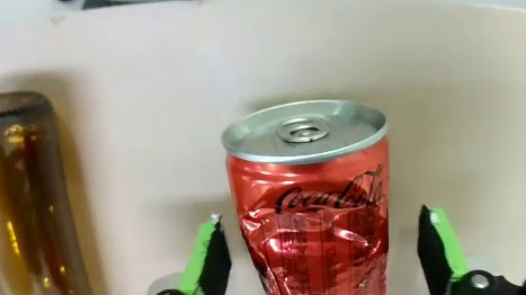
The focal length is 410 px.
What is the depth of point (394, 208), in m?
0.169
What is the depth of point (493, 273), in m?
0.104
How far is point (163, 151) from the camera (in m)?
0.156
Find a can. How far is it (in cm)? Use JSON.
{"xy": [308, 161], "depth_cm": 11.1}
